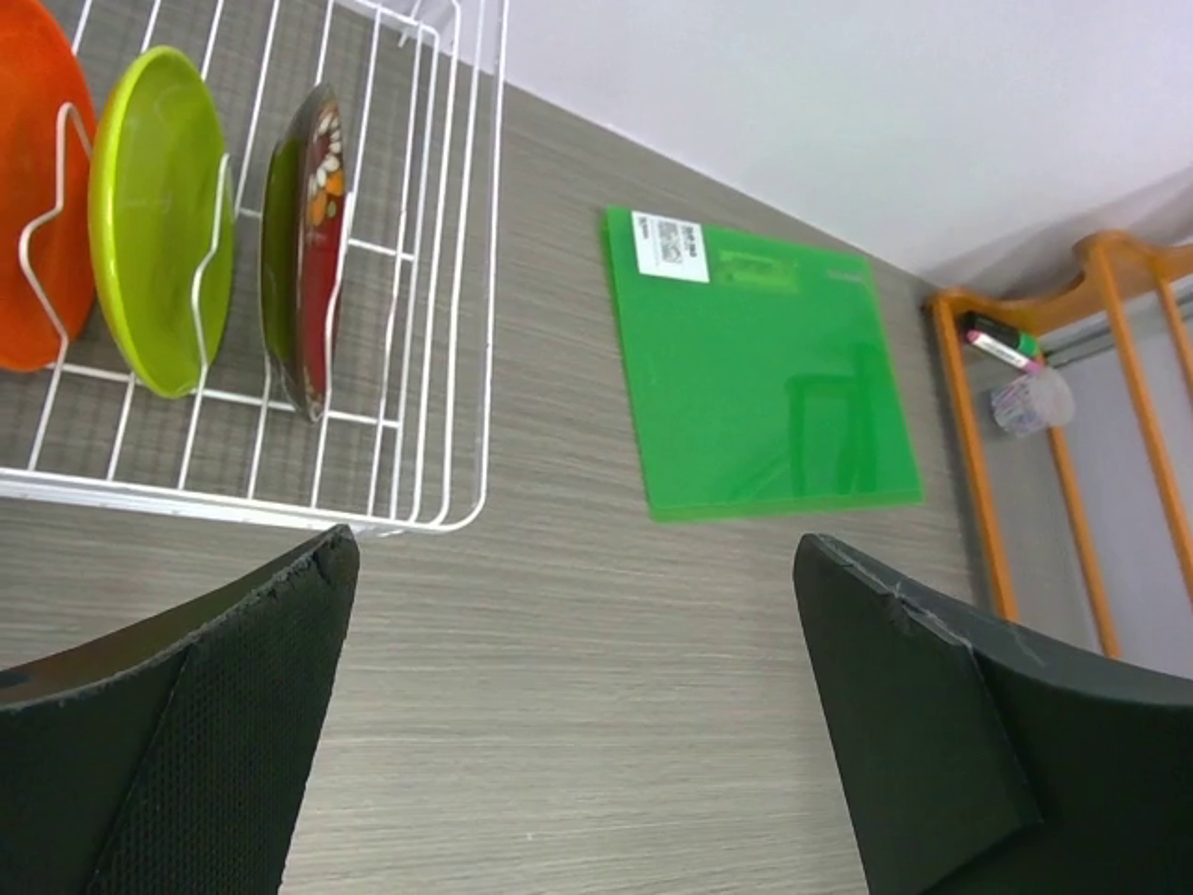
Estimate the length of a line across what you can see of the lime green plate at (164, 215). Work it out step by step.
Real size ~ 14.0 cm
Edge pixels: (162, 47), (162, 396)
Apparent size = 396 - 47 = 349 px
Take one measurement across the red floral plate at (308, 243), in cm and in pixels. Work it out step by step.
Real size ~ 13.4 cm
Edge pixels: (290, 398), (313, 87)
Apparent size = sqrt((313 - 290)**2 + (398 - 87)**2) = 312 px
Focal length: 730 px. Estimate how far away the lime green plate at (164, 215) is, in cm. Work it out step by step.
Distance = focal length * real size / apparent size = 730 * 14.0 / 349 = 29.3 cm
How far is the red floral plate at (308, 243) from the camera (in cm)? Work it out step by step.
Distance = focal length * real size / apparent size = 730 * 13.4 / 312 = 31.4 cm
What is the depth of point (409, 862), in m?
0.37
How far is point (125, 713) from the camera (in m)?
0.07
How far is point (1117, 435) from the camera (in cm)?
79.8
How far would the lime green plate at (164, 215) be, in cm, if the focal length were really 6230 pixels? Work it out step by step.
Distance = focal length * real size / apparent size = 6230 * 14.0 / 349 = 249.9 cm
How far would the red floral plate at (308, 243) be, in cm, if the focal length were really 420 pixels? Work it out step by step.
Distance = focal length * real size / apparent size = 420 * 13.4 / 312 = 18.0 cm
